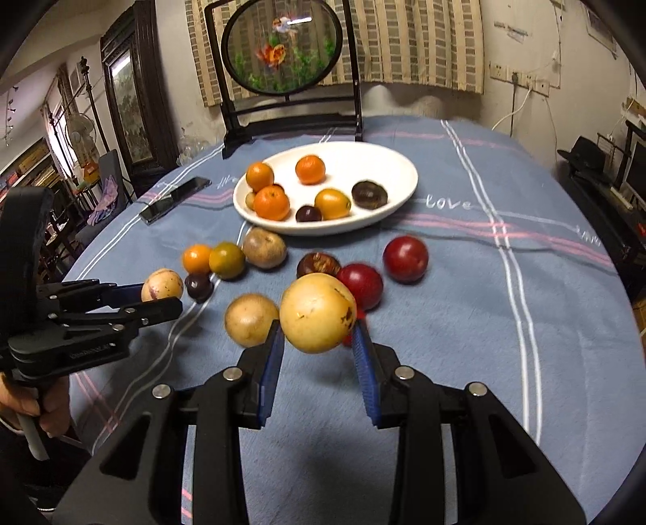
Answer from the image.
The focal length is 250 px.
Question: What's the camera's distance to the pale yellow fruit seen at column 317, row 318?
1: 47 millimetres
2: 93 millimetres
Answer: 2

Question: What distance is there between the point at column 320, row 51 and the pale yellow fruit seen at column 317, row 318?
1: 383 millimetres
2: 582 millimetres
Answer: 2

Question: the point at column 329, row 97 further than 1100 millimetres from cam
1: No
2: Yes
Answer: 1

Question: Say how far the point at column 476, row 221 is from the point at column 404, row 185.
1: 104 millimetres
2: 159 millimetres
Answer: 1

